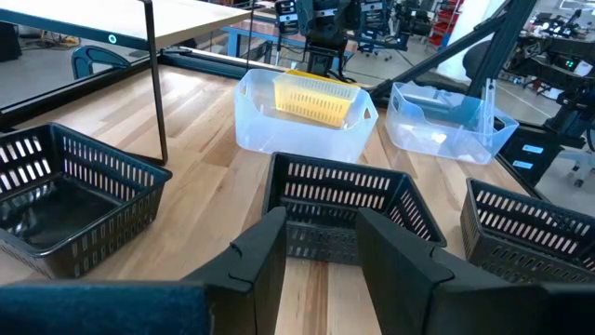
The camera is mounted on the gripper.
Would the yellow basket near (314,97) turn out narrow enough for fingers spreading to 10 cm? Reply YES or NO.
YES
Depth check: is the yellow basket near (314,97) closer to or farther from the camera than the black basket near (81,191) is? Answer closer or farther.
Farther
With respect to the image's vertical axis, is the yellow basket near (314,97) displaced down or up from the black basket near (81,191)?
Up
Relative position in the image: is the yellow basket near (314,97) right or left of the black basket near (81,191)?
Right
